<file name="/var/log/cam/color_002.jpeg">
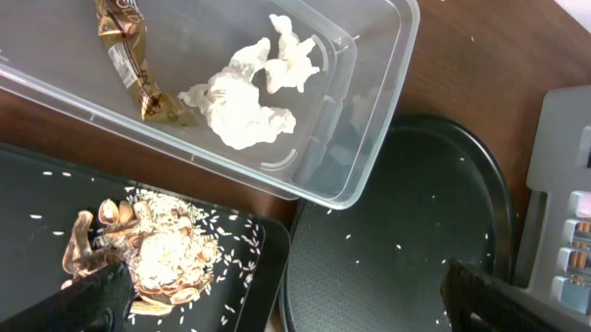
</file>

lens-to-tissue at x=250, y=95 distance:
0.258 meters.
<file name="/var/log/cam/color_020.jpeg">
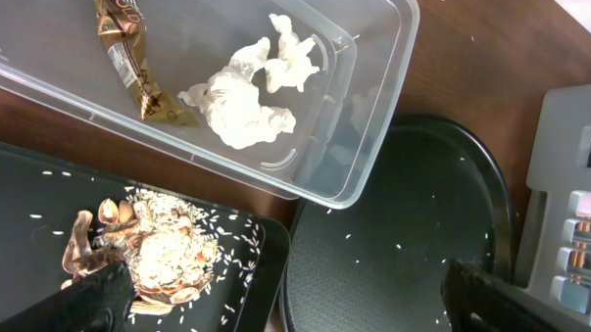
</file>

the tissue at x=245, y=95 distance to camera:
0.257 meters.
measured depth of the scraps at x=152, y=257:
0.264 meters.
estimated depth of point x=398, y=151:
0.387 meters.
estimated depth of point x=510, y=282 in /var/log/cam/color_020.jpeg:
0.472 meters.
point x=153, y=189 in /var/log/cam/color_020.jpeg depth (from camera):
0.271 meters.
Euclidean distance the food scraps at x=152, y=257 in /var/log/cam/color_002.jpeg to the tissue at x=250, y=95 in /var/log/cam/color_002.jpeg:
0.158 meters.
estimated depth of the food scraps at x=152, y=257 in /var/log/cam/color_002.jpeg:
0.264 meters.
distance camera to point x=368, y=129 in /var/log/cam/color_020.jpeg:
0.256 meters.
